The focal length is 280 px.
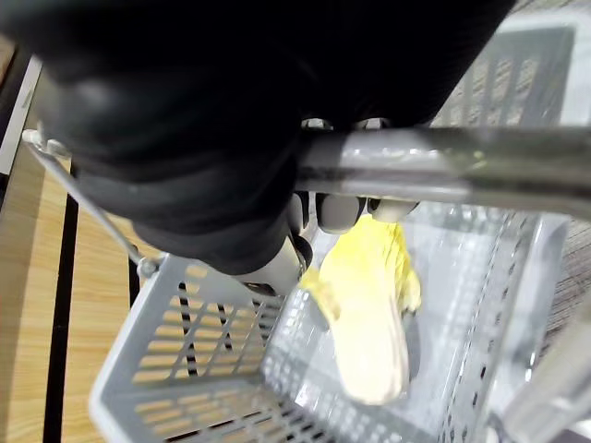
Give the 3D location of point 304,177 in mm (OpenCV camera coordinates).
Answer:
(5, -16, 79)

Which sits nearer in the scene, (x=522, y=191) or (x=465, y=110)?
(x=522, y=191)

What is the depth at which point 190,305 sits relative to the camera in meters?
0.272

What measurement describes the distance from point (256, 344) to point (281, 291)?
271 mm

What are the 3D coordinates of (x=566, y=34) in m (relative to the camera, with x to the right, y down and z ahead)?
(0.158, -0.113, 0.152)

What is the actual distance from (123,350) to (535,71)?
1.204 feet

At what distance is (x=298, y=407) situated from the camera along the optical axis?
0.332 m

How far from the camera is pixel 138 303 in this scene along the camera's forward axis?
240mm

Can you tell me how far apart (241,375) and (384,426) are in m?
0.170

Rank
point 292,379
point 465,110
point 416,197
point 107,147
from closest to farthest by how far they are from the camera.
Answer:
point 107,147 → point 416,197 → point 465,110 → point 292,379

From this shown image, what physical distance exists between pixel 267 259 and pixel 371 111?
49mm

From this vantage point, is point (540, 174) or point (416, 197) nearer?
point (540, 174)

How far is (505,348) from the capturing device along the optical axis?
0.418ft

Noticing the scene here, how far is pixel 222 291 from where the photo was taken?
0.942 ft

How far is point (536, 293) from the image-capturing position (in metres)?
0.127

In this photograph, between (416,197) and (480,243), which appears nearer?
(416,197)

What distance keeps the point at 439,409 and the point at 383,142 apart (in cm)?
31.1

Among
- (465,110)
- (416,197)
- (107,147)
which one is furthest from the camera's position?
(465,110)

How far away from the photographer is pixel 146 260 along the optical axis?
0.241m

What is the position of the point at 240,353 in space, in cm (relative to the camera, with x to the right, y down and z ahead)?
(-5.8, 14.6, 34.0)

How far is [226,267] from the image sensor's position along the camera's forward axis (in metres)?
0.081

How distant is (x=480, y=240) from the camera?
297mm

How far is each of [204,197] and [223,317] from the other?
0.267 meters
